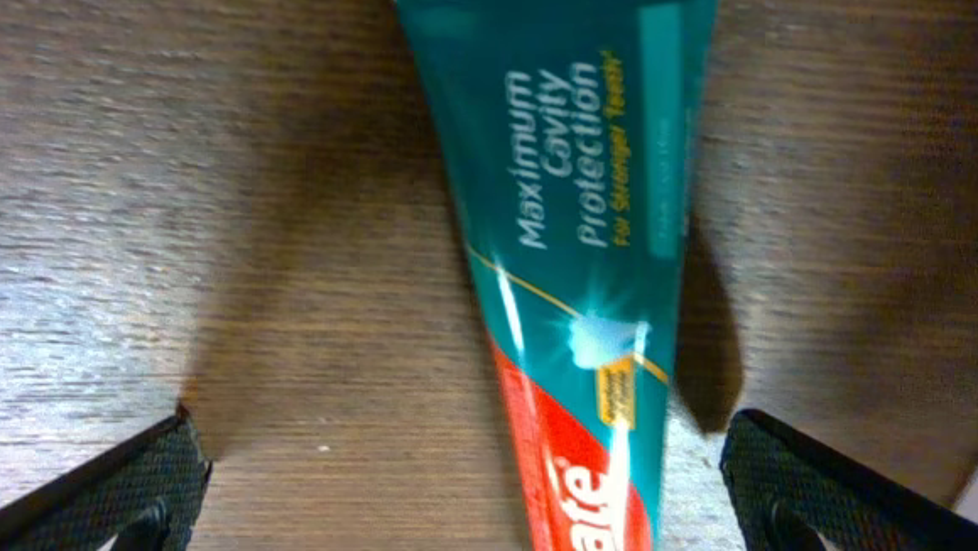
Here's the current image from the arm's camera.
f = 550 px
Operator: Does reaching the toothpaste tube mean moving the hand left or right?
A: left B: right
Robot: B
Operator: How far do you have to raise or lower the gripper, in its own frame, to point straight at the toothpaste tube?
A: down by 7 centimeters B: up by 7 centimeters
Robot: B
Operator: How far off is the toothpaste tube from whoever took this picture?
A: 6 centimeters B: 1 centimeter C: 3 centimeters
Robot: A
